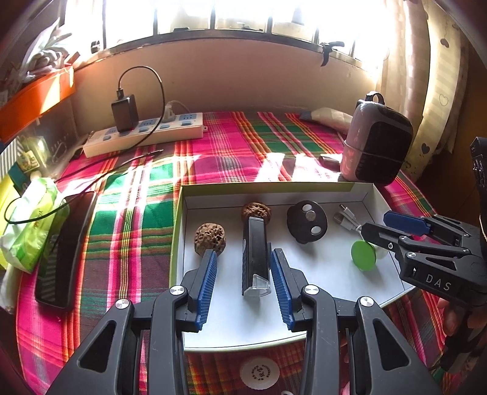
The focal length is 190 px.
1. If the camera's near clipping plane were pushed steadily outward, which of the black disc or the power strip would get clipped first?
The black disc
2. Raising the minimum range of a depth filter until one of the power strip or the black disc is dropped, which goes first?
The black disc
3. Which is nearer to bumping into the top border of the picture: the power strip or the black disc?
The power strip
4. After rotating the image 360 degrees, does the power strip appear to the left of the black disc?
Yes
